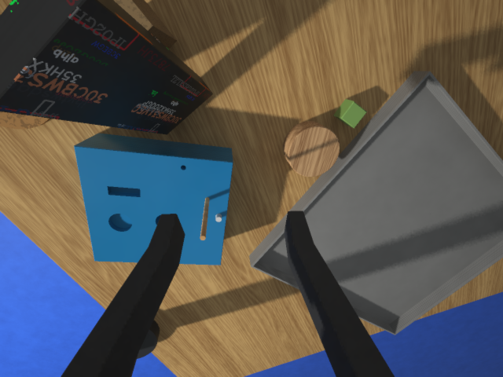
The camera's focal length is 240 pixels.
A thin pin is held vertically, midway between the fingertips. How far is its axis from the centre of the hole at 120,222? 12 cm
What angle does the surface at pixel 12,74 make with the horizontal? 21 deg
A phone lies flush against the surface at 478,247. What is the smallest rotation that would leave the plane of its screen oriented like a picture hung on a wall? 90 deg
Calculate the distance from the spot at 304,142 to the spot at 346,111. 5 cm
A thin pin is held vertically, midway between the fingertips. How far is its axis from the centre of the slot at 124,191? 10 cm
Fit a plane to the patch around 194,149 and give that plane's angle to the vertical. 0 deg
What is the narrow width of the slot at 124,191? 1 cm
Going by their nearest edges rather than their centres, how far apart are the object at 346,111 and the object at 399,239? 2 cm
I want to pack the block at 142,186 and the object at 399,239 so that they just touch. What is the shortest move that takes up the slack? 5 cm
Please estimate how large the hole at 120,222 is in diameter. 2 cm
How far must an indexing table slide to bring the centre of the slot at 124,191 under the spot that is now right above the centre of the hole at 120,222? 4 cm
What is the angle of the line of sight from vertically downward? 27 deg
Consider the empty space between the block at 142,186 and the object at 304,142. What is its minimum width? 6 cm
